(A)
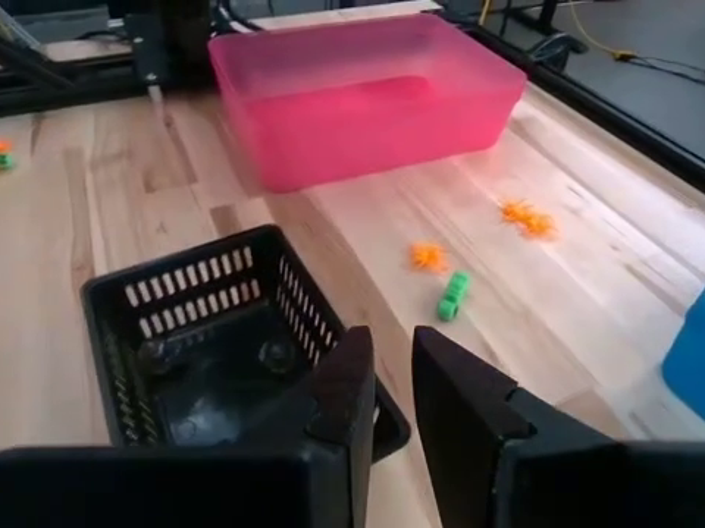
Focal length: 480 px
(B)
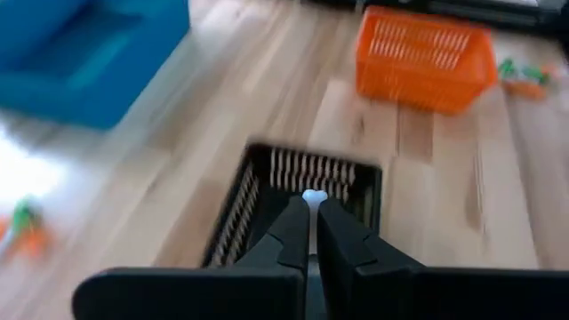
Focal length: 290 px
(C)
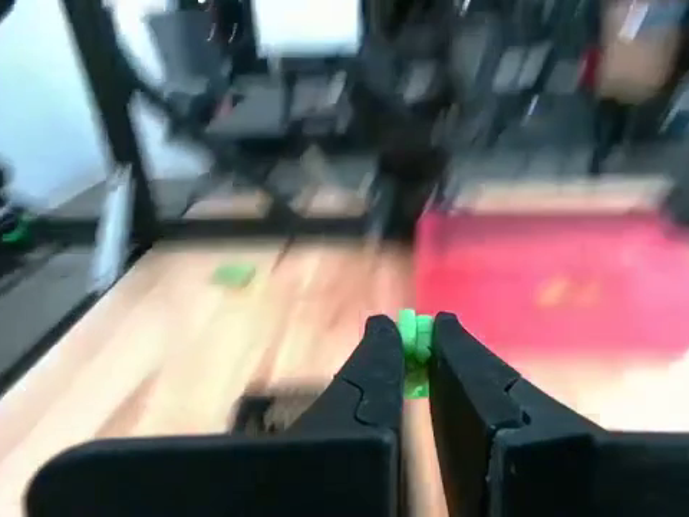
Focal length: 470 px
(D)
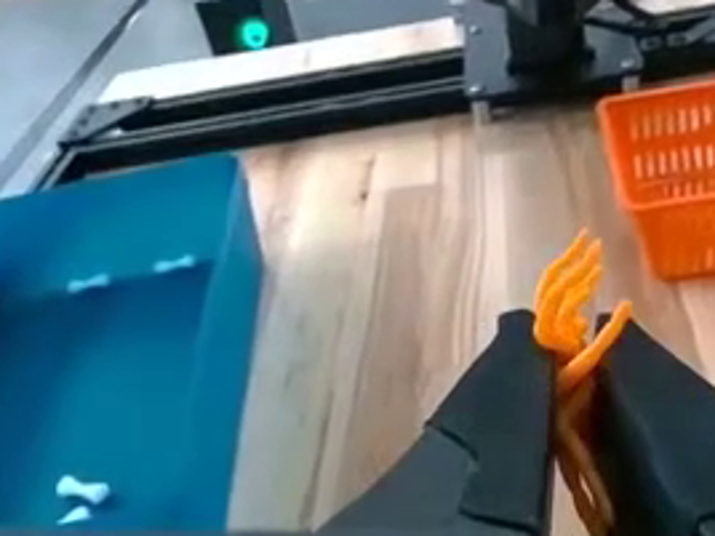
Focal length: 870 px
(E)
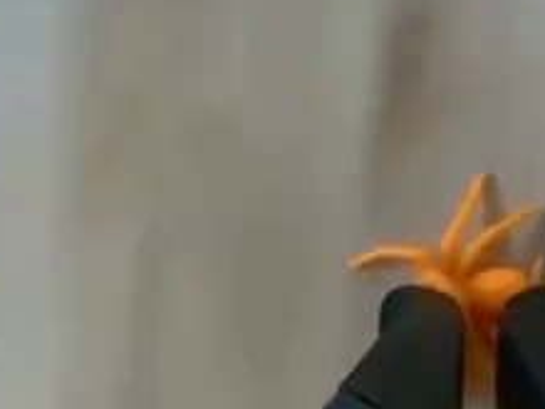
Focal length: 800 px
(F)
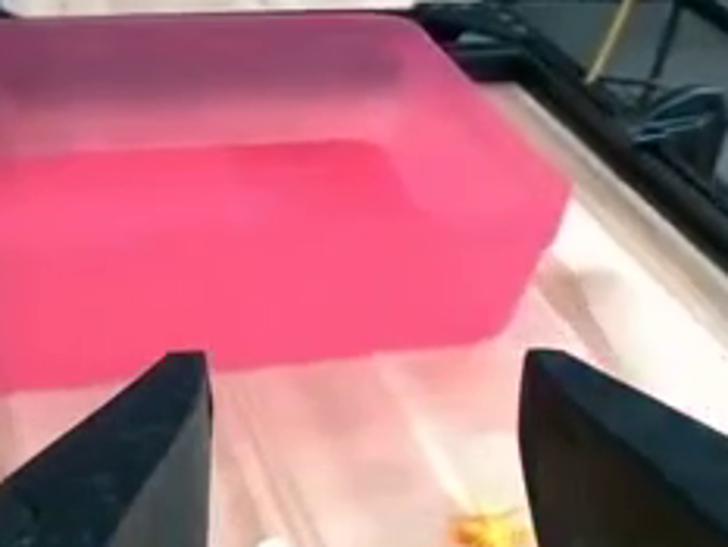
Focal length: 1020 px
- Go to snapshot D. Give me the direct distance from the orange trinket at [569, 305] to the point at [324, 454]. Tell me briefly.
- roughly 0.313 meters
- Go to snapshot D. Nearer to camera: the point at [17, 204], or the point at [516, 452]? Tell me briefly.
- The point at [516, 452] is nearer.
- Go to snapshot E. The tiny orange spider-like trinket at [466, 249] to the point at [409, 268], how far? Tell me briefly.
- Best guess: 0.008 meters.
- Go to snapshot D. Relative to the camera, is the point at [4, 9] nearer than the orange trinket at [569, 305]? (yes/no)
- No
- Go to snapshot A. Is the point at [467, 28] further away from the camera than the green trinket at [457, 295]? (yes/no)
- Yes
